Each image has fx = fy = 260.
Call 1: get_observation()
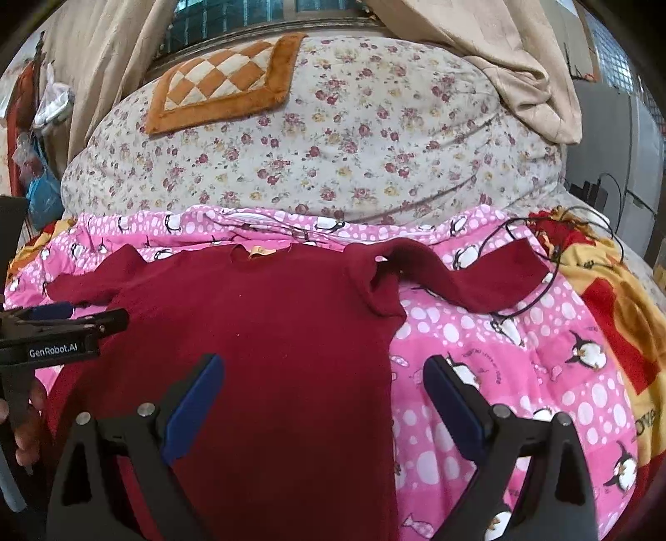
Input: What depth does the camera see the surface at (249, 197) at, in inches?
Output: 18 inches
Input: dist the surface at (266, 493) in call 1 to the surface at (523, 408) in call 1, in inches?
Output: 8 inches
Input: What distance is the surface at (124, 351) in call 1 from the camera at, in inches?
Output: 8 inches
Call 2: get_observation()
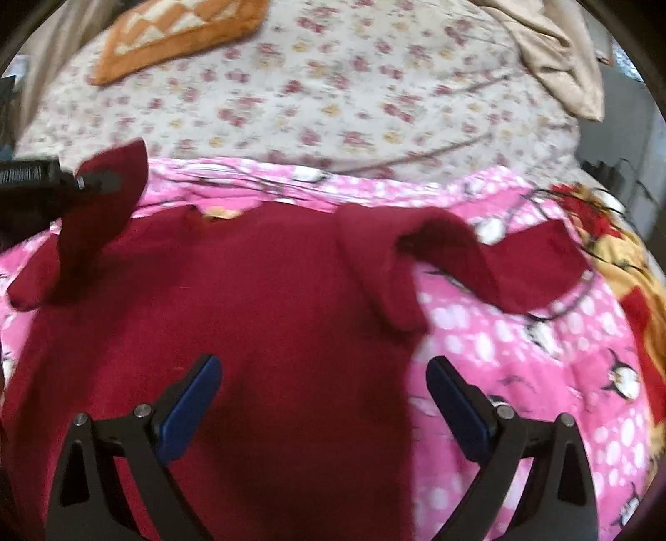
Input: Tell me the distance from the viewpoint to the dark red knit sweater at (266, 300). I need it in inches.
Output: 7 inches
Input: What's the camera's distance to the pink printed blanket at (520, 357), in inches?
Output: 6 inches
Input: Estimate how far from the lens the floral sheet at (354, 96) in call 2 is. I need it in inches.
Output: 12 inches
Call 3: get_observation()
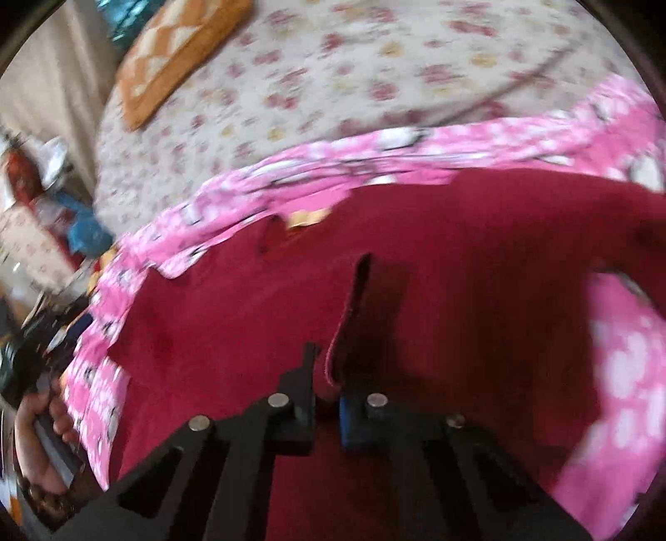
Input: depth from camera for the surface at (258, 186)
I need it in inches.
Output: 11 inches
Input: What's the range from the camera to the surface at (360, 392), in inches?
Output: 3 inches
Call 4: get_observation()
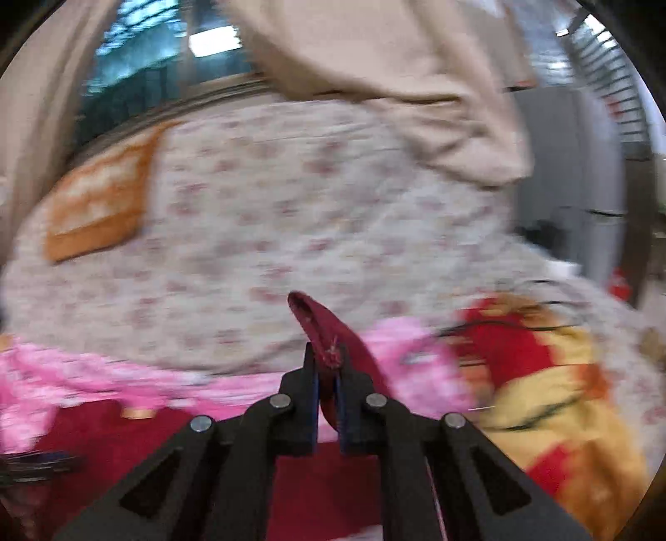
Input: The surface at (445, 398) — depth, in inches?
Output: 8 inches
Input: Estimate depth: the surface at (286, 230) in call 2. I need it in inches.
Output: 10 inches
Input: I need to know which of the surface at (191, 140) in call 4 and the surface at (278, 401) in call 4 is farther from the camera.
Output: the surface at (191, 140) in call 4
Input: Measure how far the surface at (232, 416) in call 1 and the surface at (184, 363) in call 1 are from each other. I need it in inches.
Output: 3 inches
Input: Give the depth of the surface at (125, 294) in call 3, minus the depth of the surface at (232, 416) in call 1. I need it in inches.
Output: 13 inches
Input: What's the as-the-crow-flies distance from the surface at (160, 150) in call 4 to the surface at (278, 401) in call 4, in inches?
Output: 21 inches
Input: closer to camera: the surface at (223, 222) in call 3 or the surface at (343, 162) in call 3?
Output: the surface at (343, 162) in call 3
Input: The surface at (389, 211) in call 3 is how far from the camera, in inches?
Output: 7 inches
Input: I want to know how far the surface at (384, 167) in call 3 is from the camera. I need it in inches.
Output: 9 inches
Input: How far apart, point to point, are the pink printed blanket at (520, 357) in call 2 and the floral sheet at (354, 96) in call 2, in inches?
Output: 16 inches
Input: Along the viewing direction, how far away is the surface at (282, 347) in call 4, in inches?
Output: 14 inches
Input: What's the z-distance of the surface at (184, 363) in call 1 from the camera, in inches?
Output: 8 inches
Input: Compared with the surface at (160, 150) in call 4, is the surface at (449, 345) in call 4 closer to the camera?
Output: yes
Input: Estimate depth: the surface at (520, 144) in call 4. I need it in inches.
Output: 15 inches
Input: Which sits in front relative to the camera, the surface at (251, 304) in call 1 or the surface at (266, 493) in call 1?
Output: the surface at (266, 493) in call 1
